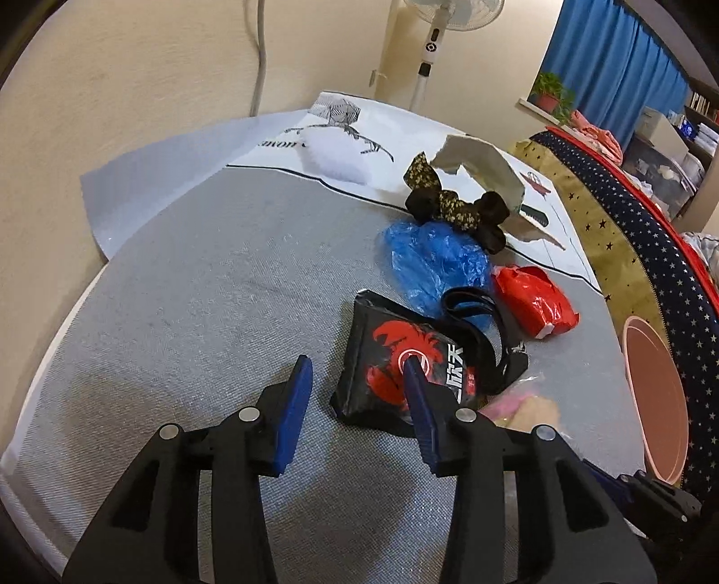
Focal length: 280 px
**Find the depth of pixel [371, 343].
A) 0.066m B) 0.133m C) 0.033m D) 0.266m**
B) 0.133m

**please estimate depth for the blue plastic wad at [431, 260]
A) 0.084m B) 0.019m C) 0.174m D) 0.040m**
C) 0.174m

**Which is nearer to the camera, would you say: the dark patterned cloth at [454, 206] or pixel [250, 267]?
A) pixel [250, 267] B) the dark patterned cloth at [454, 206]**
A) pixel [250, 267]

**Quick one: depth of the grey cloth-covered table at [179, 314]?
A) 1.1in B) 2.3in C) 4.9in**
C) 4.9in

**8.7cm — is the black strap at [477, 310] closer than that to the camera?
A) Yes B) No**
B) No

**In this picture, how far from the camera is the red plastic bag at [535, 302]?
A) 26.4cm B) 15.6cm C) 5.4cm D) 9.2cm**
B) 15.6cm

